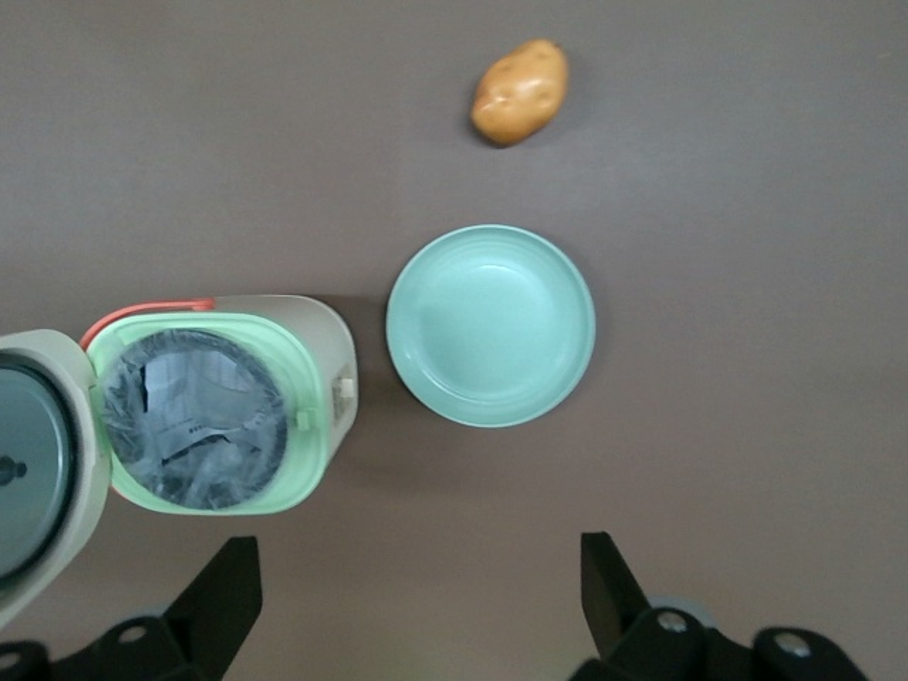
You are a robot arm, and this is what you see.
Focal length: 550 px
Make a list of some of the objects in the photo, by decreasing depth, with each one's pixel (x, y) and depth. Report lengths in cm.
- turquoise plate: [488, 325], 54.6 cm
- potato: [521, 92], 45.7 cm

